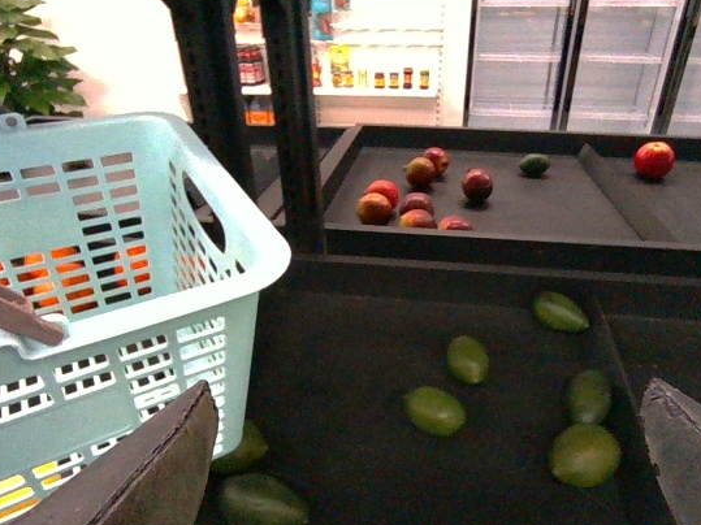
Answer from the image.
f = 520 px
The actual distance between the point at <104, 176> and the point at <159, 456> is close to 17 inches.
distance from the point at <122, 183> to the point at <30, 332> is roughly 11 inches
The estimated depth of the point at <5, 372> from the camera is 9 inches.
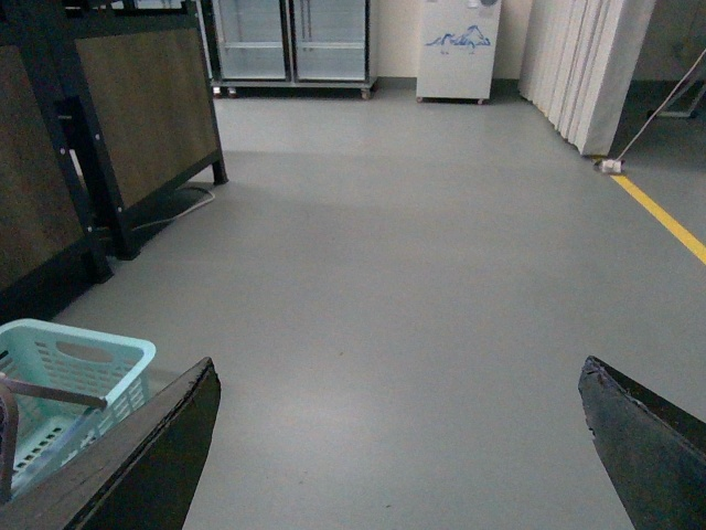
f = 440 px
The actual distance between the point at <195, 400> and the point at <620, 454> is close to 3 inches.
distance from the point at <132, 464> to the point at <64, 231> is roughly 47 inches
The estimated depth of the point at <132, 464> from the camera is 3 inches.
